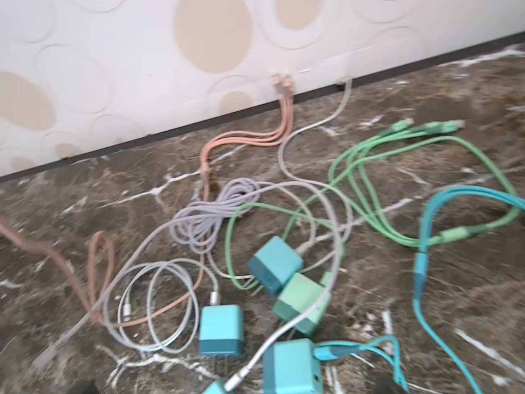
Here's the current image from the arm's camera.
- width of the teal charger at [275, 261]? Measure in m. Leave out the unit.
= 0.047
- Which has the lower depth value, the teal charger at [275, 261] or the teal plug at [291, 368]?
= teal plug
